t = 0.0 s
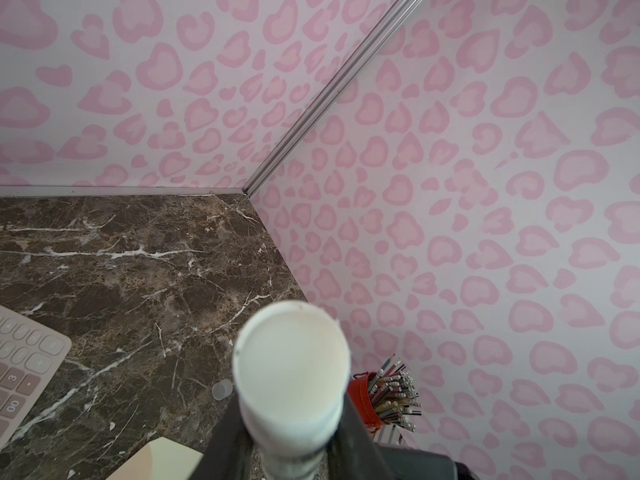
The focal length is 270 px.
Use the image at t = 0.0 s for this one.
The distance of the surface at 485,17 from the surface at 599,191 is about 37.7 centimetres.
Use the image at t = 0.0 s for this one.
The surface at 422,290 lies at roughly 70.3 centimetres from the camera.
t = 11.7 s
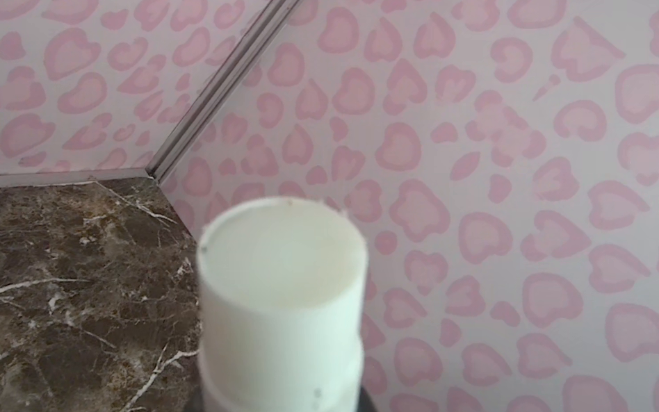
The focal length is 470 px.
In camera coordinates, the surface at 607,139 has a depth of 64.7 centimetres.
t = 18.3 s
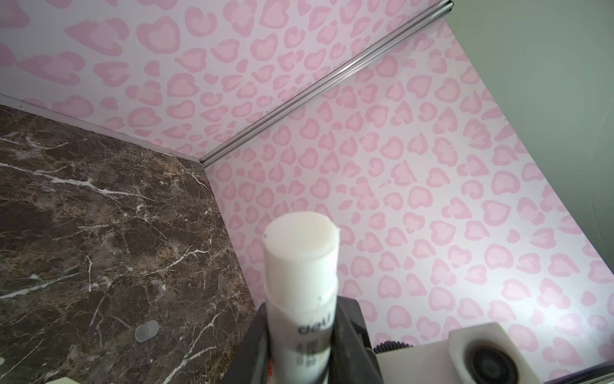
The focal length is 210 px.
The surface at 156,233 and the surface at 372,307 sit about 64.6 centimetres from each other.
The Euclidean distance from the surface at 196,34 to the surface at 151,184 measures 34.2 centimetres.
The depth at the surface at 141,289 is 40.8 centimetres.
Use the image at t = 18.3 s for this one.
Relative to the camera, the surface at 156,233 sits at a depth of 48.9 centimetres.
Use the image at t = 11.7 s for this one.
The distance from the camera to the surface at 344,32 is 74.0 centimetres.
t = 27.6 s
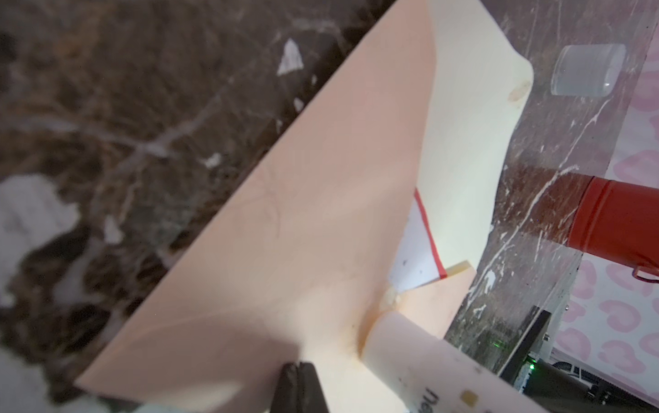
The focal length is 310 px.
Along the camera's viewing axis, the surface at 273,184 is 7.0 centimetres out.
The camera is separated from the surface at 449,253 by 15.8 centimetres.
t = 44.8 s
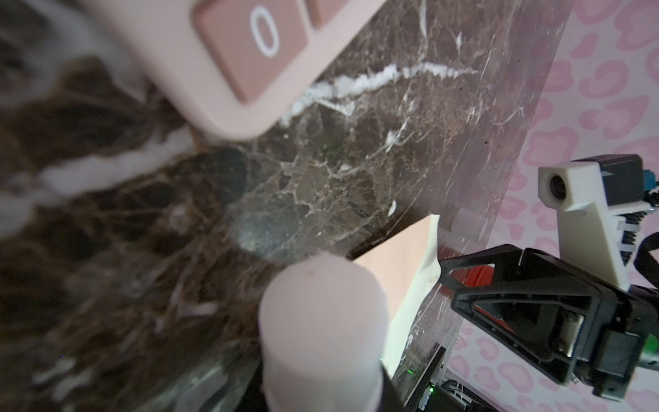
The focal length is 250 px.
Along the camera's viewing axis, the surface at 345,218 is 10.5 centimetres out.
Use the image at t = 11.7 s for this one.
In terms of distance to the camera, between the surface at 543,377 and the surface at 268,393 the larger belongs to the surface at 543,377.
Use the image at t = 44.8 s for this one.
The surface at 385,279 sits 14.2 centimetres from the camera.
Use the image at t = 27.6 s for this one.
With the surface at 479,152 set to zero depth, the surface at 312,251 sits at -6.3 centimetres.
